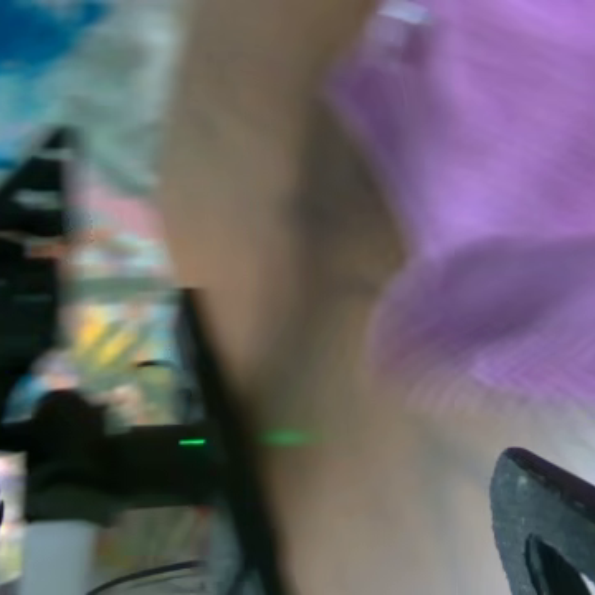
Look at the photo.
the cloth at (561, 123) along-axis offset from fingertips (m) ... 0.11
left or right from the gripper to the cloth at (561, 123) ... right
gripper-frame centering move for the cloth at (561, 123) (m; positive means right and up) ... (0.10, 0.05)
